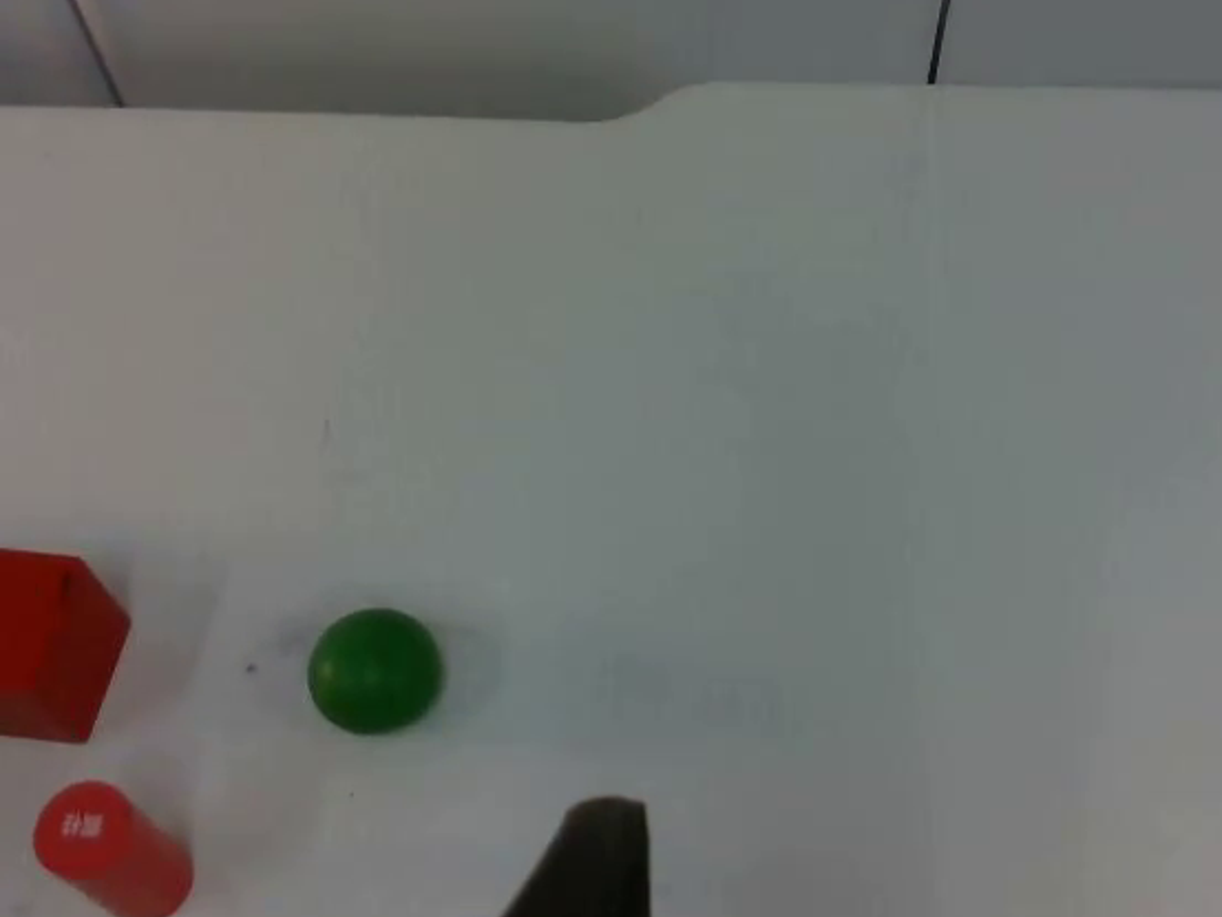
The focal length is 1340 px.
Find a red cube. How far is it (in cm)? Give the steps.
Pixel: (60, 624)
Edge pixels: (65, 557), (65, 739)
Apparent size = 739 - 557 = 182 px
Physical size: about 6.4 cm
Distance = focal length * physical size / apparent size = 1340 * 6.4 / 182 = 47.1 cm
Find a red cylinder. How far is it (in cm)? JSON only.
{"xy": [96, 842], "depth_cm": 39.9}
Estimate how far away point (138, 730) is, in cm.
48.3
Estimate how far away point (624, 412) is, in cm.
55.9
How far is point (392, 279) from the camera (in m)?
0.59
